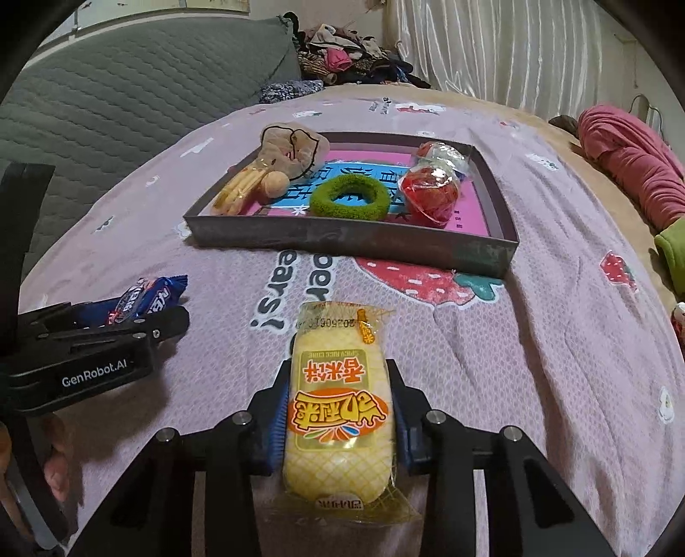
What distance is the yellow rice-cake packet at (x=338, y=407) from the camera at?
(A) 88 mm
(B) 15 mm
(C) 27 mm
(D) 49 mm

(A)

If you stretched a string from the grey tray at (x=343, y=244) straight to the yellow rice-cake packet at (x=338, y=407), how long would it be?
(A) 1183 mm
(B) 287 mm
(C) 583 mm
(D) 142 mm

(D)

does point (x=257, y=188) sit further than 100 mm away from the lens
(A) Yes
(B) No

(A)

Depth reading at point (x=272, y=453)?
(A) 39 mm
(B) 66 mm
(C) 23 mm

(B)

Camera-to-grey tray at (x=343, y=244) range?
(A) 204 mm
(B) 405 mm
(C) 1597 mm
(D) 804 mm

(A)

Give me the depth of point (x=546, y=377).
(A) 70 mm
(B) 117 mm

(B)

